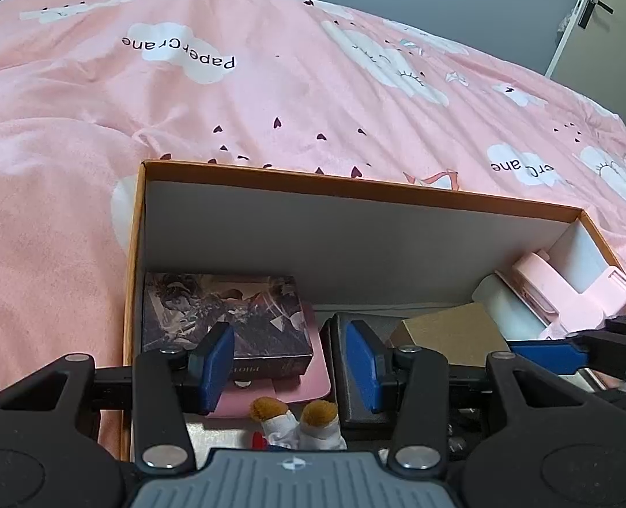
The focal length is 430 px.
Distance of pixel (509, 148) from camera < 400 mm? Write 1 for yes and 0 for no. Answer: 0
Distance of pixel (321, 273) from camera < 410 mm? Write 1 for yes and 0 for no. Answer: 1
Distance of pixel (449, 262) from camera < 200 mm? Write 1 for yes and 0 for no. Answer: 0
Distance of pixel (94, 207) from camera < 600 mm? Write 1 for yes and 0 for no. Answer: 1
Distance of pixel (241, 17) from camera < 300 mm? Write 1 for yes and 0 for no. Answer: 0
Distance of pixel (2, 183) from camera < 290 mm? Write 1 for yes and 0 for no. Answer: 1
